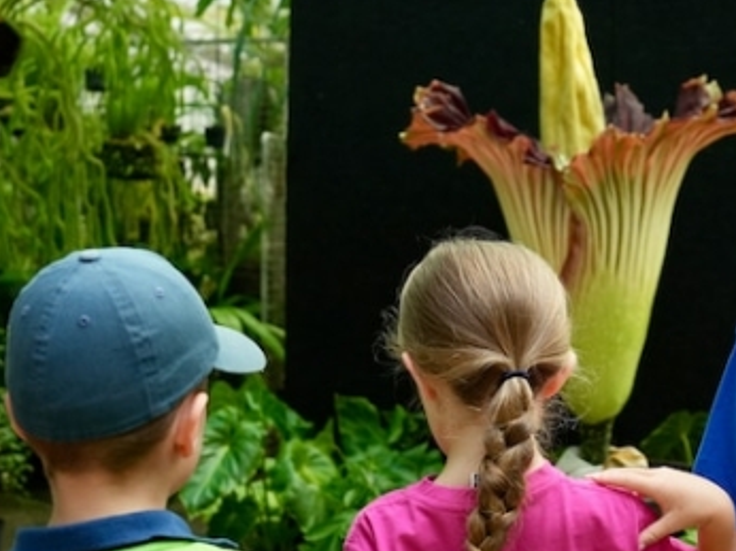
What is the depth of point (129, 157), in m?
4.793
